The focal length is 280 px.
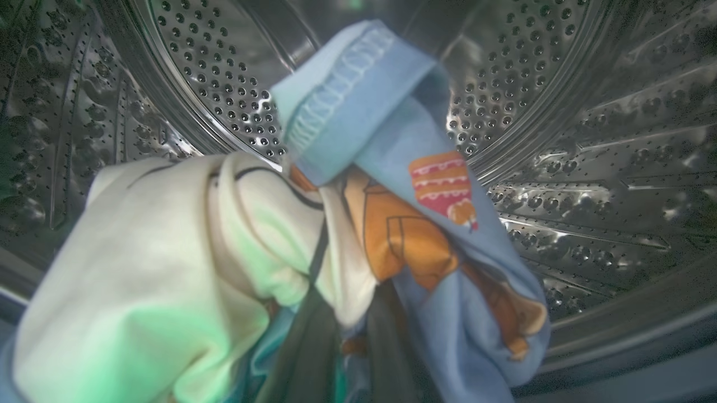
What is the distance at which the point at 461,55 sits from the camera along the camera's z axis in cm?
27.4

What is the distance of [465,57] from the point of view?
0.899 feet
